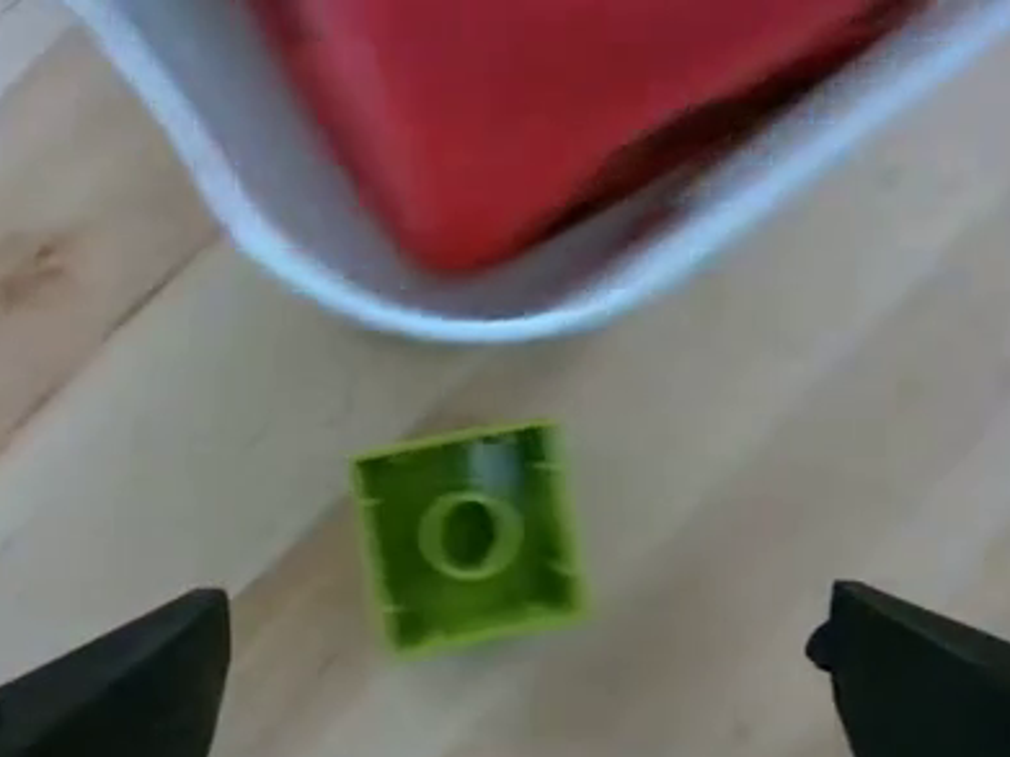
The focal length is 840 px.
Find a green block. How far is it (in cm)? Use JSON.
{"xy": [468, 525], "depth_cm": 13.0}
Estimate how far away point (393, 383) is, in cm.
14.6
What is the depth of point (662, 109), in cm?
7.1
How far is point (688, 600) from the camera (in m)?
0.154
